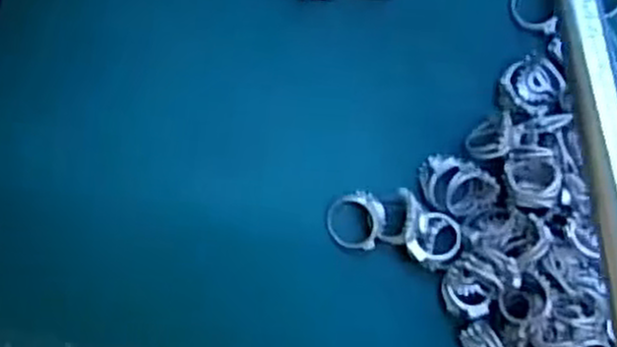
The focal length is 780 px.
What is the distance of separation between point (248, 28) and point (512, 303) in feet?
0.522

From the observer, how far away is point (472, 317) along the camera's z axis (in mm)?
312

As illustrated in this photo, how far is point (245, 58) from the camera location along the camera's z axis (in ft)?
1.092

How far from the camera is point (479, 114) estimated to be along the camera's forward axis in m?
0.329

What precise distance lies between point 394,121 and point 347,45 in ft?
0.123

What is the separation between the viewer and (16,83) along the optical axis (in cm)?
30.7

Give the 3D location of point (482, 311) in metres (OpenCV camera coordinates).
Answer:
(0.070, 0.055, 0.312)

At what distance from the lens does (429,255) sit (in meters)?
0.310

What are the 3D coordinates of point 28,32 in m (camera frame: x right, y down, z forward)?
(-0.110, -0.055, 0.308)

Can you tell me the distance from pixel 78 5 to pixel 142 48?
0.098ft

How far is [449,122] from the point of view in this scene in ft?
1.082

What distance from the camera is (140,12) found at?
0.324 meters

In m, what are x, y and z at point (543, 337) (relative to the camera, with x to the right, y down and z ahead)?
(0.096, 0.067, 0.316)

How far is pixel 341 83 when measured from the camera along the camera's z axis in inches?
13.13

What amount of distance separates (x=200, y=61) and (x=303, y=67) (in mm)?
44

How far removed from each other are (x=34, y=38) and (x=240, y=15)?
0.084 metres

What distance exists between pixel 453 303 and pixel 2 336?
17.8 cm

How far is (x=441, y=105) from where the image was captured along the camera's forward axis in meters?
0.332
